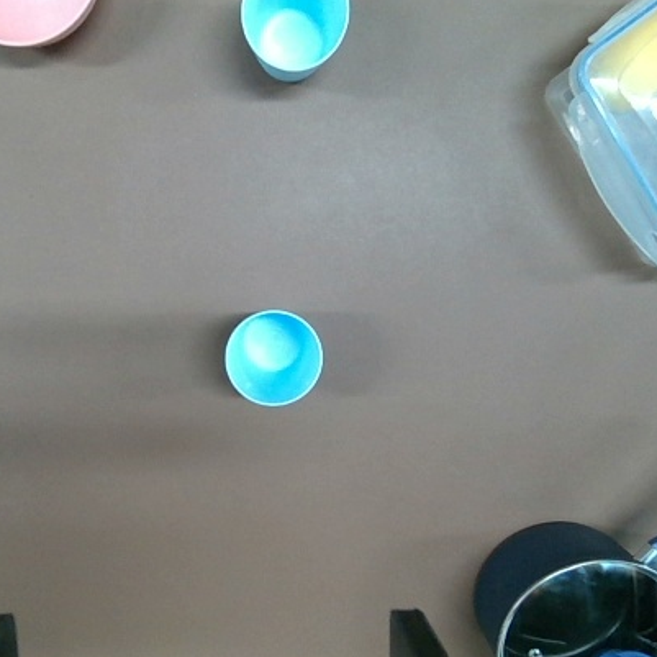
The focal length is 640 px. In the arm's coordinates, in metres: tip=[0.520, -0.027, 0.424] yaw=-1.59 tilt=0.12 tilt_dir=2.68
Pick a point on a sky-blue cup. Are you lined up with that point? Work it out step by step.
Sky-blue cup: pixel (272, 356)
Where the gripper would land: (254, 352)
Offset right in the picture: about 0.016 m
Offset up in the picture: about -0.004 m
Picture right, in the arm's axes = (cos(yaw), sin(yaw)) = (cos(-1.59), sin(-1.59)) = (-0.019, -1.000)
Picture up, in the arm's axes = (-sin(yaw), cos(yaw)) = (1.000, -0.019)
Move = offset right * picture right + offset up * picture up = 0.016 * (-0.019, -1.000) + (-0.004) * (1.000, -0.019) = (-0.004, -0.016) m
Goal = tip + move = (0.520, -0.027) + (-0.004, -0.016) = (0.516, -0.043) m
Distance to move = sqrt((-0.004)^2 + (-0.016)^2) = 0.016 m
Lined up (within 0.02 m)? 0.016 < 0.02, so yes
